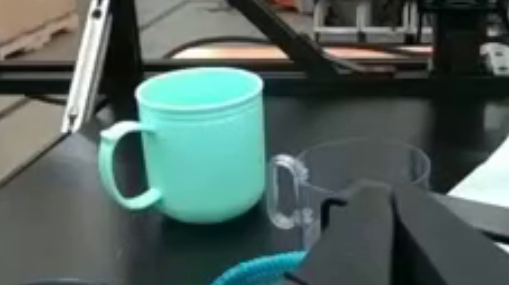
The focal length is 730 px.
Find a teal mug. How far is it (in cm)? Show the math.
Position in the image: (225, 95)
Opposite edges: (181, 70), (181, 221)
Size in pixels = 221 - 70 = 151 px
True size ≈ 10.4 cm
Depth = focal length · true size / size in pixels = 730 · 10.4 / 151 = 50.3 cm
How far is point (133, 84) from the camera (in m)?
0.789
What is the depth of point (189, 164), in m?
0.475
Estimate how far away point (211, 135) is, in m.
0.471
